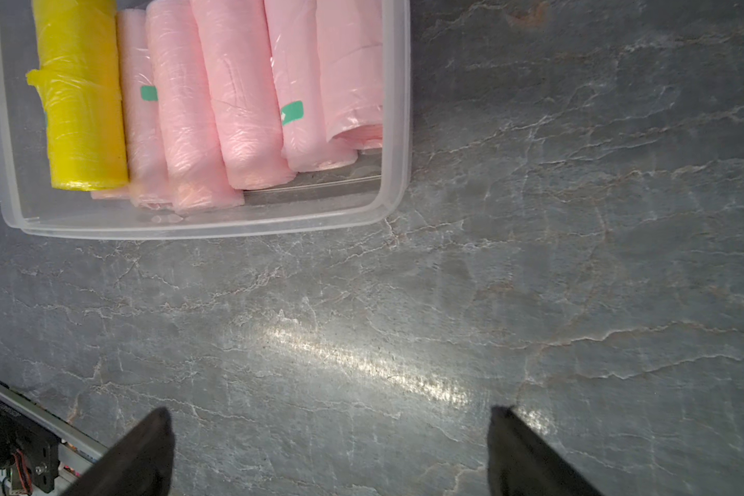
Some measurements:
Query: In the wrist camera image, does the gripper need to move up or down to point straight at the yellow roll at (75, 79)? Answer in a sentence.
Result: Going by the hand-eye camera, the hand must shift toward the yellow roll at (75, 79) up.
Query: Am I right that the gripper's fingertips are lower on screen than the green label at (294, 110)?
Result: Yes.
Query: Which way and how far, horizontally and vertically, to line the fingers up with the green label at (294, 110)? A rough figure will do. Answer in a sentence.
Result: In the plane at right angles to the fingers, the tool must move to align with the green label at (294, 110) by 2 centimetres left and 5 centimetres up.
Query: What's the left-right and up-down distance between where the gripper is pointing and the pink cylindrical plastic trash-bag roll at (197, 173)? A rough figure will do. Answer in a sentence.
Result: To face the pink cylindrical plastic trash-bag roll at (197, 173) head-on, the hand should translate 9 centimetres left and 1 centimetre up.
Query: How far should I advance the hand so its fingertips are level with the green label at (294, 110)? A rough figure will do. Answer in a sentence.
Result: The forward distance from the fingertips along the tool axis to the green label at (294, 110) is 16 centimetres.
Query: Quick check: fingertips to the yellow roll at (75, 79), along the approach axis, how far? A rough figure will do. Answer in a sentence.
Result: The fingertips would come level with the yellow roll at (75, 79) after a forward move of 18 centimetres.
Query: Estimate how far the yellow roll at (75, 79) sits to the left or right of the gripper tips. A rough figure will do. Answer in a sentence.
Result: The sideways correction needed to align the end effector with the yellow roll at (75, 79) is 17 centimetres left.
